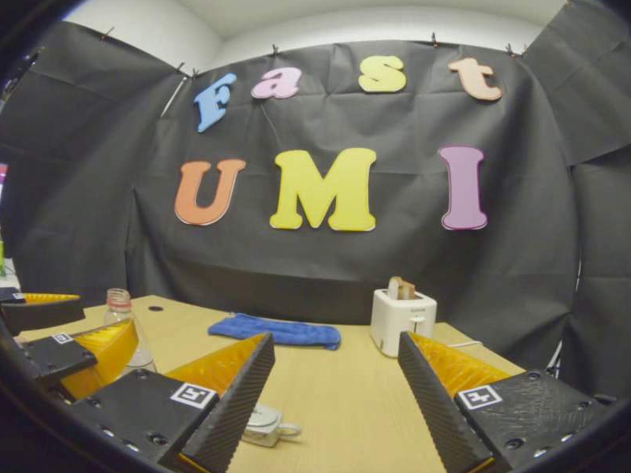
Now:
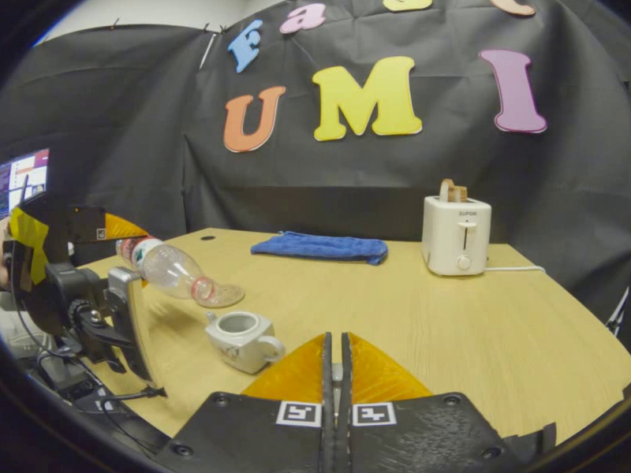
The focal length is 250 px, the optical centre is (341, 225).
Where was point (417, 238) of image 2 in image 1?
[366, 322]
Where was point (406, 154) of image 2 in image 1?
[358, 250]
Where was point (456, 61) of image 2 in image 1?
[414, 157]
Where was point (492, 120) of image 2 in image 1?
[439, 220]
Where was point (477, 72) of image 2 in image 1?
[432, 170]
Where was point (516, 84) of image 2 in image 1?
[466, 183]
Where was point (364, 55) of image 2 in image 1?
[329, 141]
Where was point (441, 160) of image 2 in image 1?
[390, 256]
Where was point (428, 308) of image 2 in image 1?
[392, 391]
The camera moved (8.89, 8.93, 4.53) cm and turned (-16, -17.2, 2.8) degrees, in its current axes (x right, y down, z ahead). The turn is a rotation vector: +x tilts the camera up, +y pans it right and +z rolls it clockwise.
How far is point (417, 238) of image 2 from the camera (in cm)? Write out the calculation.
In image 1: (366, 322)
Lens distortion: too large to triangulate
Depth ≈ 71.1 cm
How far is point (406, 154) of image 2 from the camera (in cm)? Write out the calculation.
In image 1: (358, 250)
Lens distortion: too large to triangulate
Depth ≈ 65.8 cm
